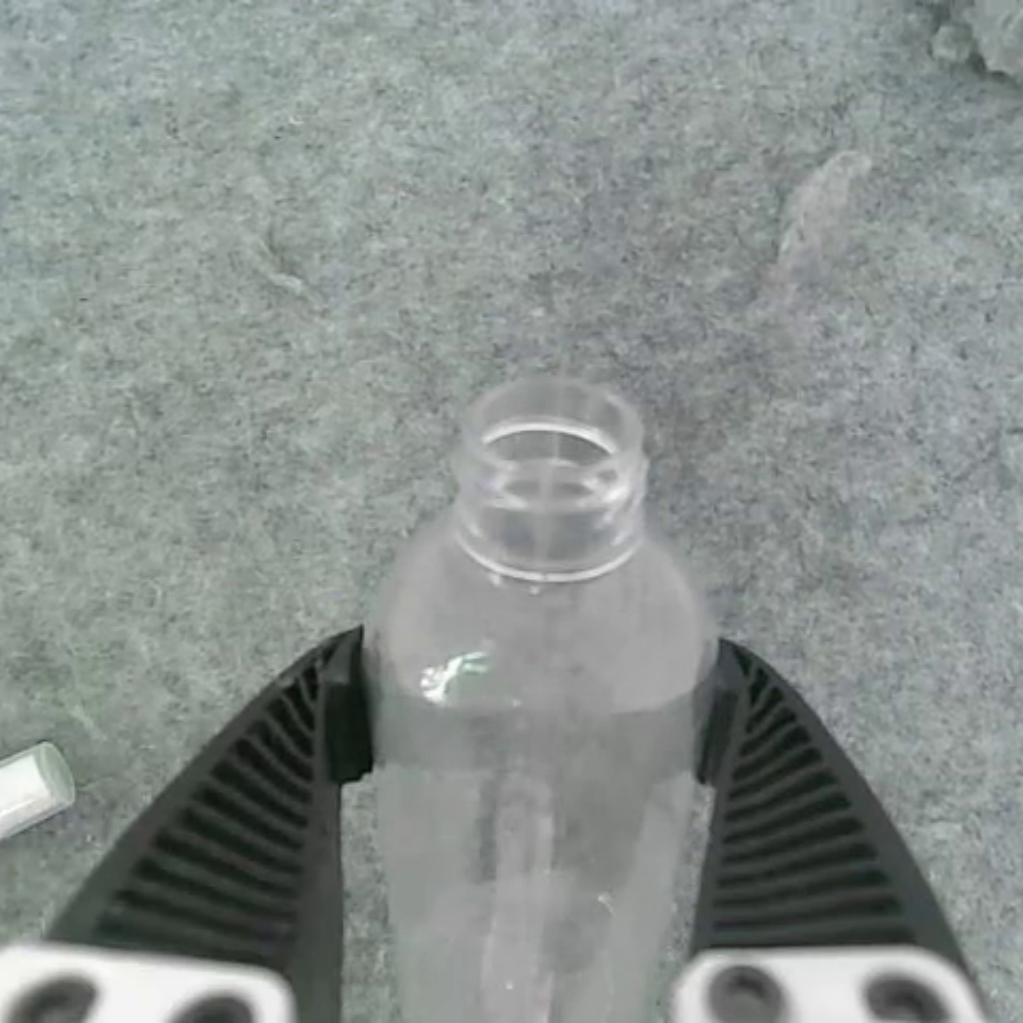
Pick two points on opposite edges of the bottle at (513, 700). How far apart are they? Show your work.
Actual span ≈ 4.3 cm
Edges: (374, 700), (704, 700)
Apparent span = 704 − 374 = 330 px
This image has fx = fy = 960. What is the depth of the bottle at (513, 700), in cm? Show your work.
Distance = focal length × actual span / apparent span = 960 × 4.3 / 330 = 12.5 cm
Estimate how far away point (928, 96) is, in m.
0.330
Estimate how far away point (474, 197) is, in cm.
30.7
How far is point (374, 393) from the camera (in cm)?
28.5
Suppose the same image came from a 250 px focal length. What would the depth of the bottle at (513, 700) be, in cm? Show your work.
Distance = focal length × actual span / apparent span = 250 × 4.3 / 330 = 3.3 cm
